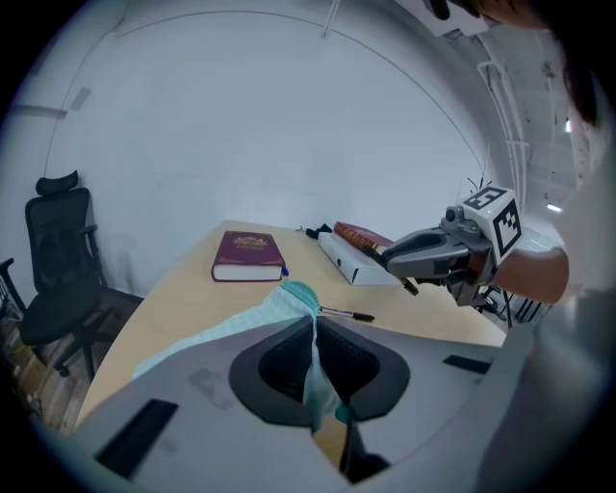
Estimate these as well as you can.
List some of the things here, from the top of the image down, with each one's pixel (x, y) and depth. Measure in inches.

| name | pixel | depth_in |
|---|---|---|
| red book | [358, 237] | 18.5 |
| red book | [240, 256] | 12.3 |
| white box | [357, 268] | 14.9 |

